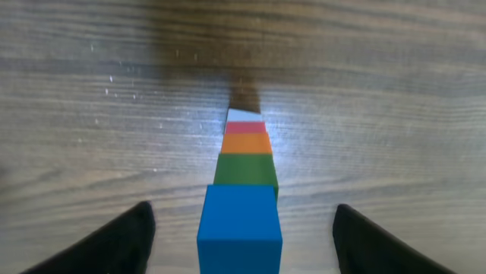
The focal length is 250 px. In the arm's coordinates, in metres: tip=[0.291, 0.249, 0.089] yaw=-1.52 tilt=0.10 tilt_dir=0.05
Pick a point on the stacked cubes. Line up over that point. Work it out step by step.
Stacked cubes: at (243, 175)
Spot straight below the gripper: (242, 216)
Offset right in the image ≈ 0.000 m
Offset up in the image ≈ 0.013 m
Image right, in the arm's axes = (cos(yaw), sin(yaw)) = (cos(-1.52), sin(-1.52)) = (0.051, -0.999)
Image up, in the arm's axes = (-sin(yaw), cos(yaw)) = (0.999, 0.051)
Move = offset right × image right + offset up × image up = 0.000 × (0.051, -0.999) + 0.013 × (0.999, 0.051) = (0.013, 0.001) m
Goal = tip + move = (0.291, 0.249) + (0.013, 0.001) = (0.304, 0.250) m
Distance to move = √(0.013² + 0.001²) = 0.013 m
Lined up already (within 0.02 m)? 0.013 < 0.02, so yes
